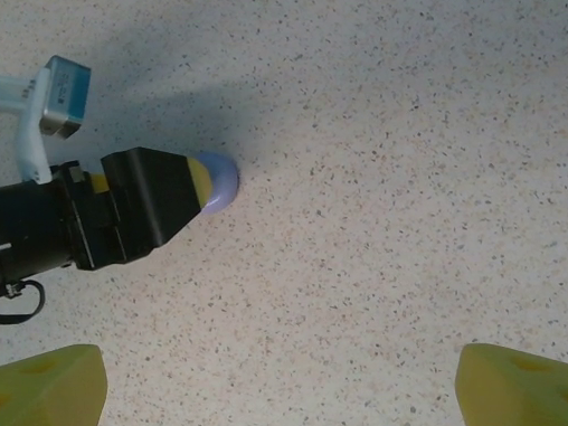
Looking at this photo, what's the depth of the surface at (160, 5) in centimetres? Answer: about 40.7 centimeters
camera-to-surface at (334, 304) minus camera-to-surface at (543, 425) in centimetres? Answer: about 24.3 centimeters
how far between the surface at (359, 114) and the surface at (368, 135)
In centimetres, please. Answer: about 1.8 centimeters
What's the z-distance of the surface at (552, 67) from the camera in centimetres? Answer: about 28.8 centimeters
Is the surface at (211, 378) more than 50 centimeters from where the picture was taken? Answer: no
